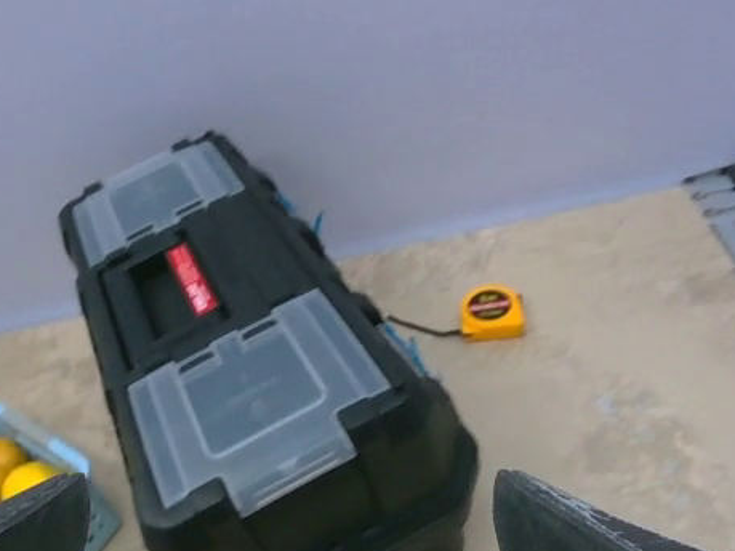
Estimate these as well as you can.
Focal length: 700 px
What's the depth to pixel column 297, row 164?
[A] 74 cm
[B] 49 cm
[A]
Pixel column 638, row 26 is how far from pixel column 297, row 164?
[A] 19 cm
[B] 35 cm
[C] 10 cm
[B]
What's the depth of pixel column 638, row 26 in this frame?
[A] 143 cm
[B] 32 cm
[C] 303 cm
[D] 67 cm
[D]
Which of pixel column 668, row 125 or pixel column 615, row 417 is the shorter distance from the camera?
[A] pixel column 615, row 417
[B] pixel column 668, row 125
[A]
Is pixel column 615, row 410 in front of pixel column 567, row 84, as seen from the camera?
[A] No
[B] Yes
[B]
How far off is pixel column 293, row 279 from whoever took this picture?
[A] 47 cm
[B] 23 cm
[A]
